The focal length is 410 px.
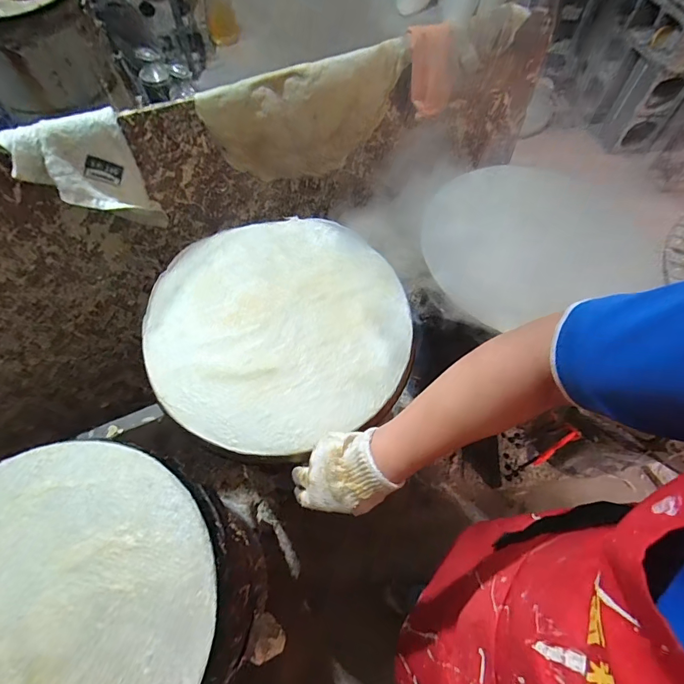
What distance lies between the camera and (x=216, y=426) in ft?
1.75

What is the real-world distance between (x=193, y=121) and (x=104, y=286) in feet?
1.34

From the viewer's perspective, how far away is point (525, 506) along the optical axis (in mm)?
1341

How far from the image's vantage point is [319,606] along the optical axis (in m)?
1.20

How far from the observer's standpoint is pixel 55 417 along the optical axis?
47.57 inches

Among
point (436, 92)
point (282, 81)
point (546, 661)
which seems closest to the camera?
point (546, 661)

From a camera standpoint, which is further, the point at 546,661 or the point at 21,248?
the point at 21,248

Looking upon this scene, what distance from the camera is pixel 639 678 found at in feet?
0.78

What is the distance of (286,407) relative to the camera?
1.776 feet

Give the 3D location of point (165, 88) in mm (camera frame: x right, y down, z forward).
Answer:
(-878, -1258, 2017)

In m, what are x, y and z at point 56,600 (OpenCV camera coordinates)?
(-0.315, 0.285, 0.448)

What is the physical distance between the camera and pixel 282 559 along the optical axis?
4.102ft

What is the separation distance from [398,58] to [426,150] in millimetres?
273

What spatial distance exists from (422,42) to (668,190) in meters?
2.26

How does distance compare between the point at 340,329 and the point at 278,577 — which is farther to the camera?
the point at 278,577

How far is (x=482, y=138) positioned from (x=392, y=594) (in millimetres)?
1285

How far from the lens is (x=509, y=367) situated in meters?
0.35

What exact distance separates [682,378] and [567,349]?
0.08m

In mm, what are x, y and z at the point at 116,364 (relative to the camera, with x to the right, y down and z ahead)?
(-606, 60, 1090)

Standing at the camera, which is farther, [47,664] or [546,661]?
[47,664]

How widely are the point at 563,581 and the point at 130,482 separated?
1.615 feet

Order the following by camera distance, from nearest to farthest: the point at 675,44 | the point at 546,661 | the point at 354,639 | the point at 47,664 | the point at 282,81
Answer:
the point at 546,661 < the point at 47,664 < the point at 282,81 < the point at 354,639 < the point at 675,44

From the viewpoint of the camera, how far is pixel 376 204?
3.322ft
